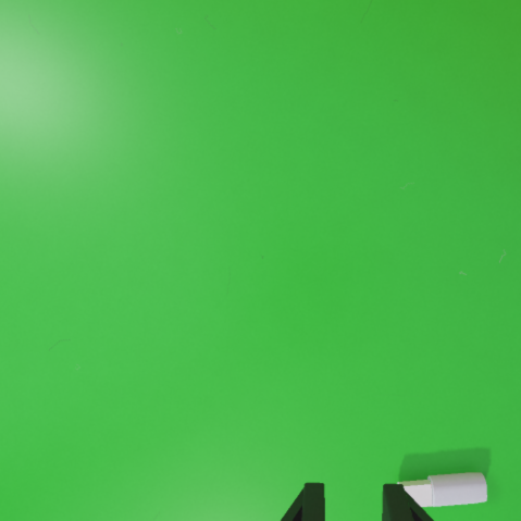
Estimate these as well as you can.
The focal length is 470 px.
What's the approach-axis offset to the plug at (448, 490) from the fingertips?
11.7 cm
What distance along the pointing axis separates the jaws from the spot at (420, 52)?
12.6 cm
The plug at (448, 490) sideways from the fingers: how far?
right by 6.1 cm
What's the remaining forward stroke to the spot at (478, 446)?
13.0 cm
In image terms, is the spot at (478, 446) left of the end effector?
no
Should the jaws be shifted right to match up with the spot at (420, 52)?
yes
